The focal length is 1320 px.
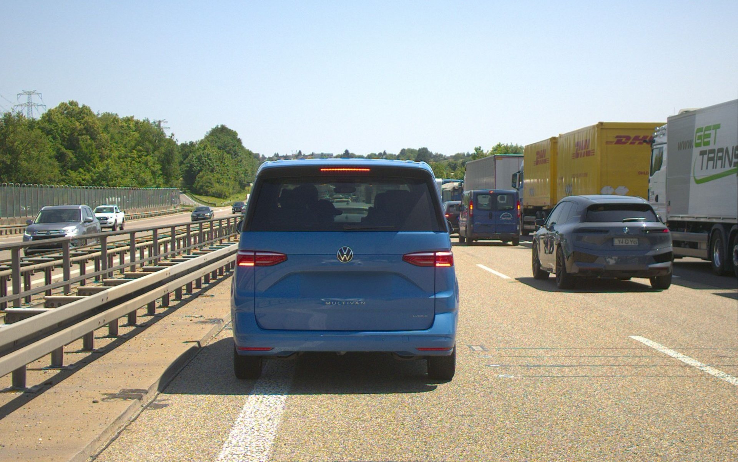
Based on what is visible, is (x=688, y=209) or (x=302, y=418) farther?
(x=688, y=209)

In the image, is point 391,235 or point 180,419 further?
point 391,235

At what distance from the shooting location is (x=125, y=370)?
37.0 feet

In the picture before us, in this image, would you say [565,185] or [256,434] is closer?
[256,434]

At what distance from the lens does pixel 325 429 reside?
29.5 feet

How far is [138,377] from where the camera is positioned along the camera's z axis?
10944 mm

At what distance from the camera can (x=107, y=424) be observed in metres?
8.68

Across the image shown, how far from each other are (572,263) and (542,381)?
1265 cm

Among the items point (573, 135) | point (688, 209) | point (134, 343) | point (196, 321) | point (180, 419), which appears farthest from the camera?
point (573, 135)

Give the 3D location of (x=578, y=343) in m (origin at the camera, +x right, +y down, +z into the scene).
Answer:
(2.34, 1.28, 14.53)

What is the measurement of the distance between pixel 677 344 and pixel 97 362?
21.1 feet

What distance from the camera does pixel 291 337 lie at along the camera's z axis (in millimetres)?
10404

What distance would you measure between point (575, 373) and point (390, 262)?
8.54 feet

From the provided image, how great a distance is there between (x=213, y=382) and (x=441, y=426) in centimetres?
280

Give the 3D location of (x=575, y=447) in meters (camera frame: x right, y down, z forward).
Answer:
(1.33, 1.39, 8.37)

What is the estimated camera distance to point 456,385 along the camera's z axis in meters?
10.9

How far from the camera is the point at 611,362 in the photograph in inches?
506

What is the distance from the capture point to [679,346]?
14369mm

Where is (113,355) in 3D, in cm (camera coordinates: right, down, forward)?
(-237, 121, 1236)

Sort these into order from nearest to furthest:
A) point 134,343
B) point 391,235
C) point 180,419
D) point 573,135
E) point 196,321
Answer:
point 180,419, point 391,235, point 134,343, point 196,321, point 573,135

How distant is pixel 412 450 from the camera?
8.21 m

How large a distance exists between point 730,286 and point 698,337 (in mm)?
9699

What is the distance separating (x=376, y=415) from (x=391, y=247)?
4.54 feet
